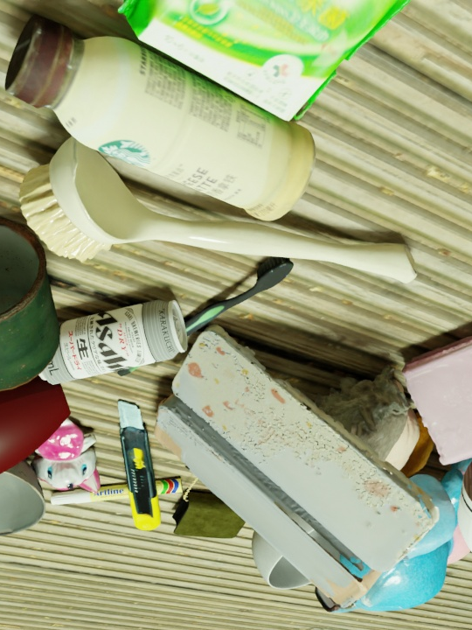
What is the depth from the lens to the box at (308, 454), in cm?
61.9
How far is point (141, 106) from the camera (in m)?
0.389
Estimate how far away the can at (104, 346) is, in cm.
57.9
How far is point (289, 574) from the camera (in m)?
0.793
